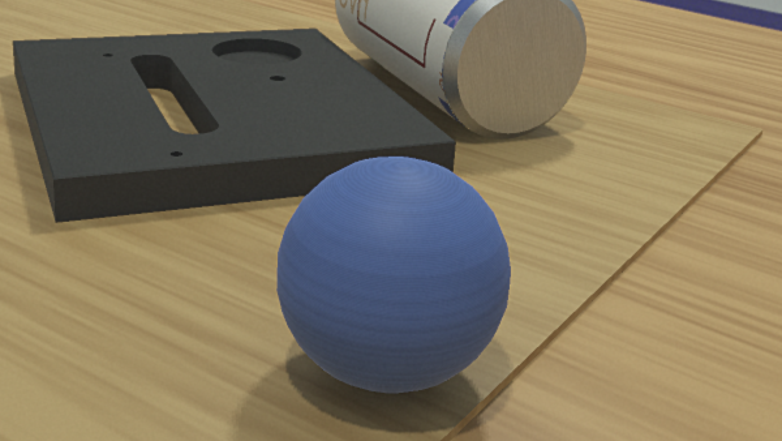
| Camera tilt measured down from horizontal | 26 deg |
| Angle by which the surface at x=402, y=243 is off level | 50 deg |
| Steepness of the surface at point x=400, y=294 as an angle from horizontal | 72 deg |
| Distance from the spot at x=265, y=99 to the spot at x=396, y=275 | 8 inches |
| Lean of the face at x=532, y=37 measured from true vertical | 0 deg |
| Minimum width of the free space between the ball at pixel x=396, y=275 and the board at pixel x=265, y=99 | 3 inches |
